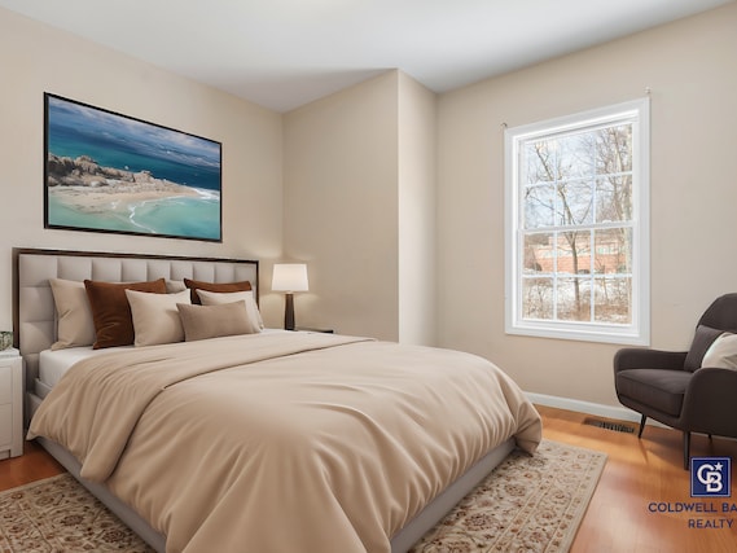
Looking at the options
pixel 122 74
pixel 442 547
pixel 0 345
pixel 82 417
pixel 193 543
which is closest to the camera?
pixel 193 543

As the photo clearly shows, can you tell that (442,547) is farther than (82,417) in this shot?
No

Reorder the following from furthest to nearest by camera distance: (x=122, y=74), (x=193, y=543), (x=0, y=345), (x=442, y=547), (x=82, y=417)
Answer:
(x=122, y=74) > (x=0, y=345) > (x=82, y=417) > (x=442, y=547) > (x=193, y=543)

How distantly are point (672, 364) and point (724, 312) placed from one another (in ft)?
1.47

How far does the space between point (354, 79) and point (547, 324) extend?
110 inches

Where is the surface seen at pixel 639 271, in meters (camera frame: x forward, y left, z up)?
(3.12, -2.02, 0.04)

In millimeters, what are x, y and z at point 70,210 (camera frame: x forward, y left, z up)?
(3173, 2147, 477)

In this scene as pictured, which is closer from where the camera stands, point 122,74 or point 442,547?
point 442,547

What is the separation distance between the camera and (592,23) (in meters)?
3.00

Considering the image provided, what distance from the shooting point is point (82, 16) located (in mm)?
2984

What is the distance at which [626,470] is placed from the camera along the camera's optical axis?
2300 mm

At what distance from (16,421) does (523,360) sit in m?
3.57

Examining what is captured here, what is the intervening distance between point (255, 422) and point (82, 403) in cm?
122

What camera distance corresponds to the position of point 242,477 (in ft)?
4.03

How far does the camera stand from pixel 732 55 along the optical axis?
8.99 ft

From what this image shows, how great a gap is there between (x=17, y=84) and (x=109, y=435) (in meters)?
2.62

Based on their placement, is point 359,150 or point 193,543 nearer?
point 193,543

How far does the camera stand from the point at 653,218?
303cm

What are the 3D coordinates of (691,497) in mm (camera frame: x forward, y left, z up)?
(2008, -1554, -1067)

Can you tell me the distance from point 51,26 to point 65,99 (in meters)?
0.49

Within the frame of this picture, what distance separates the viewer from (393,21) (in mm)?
3029

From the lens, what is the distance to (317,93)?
13.8 ft

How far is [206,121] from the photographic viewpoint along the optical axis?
401cm
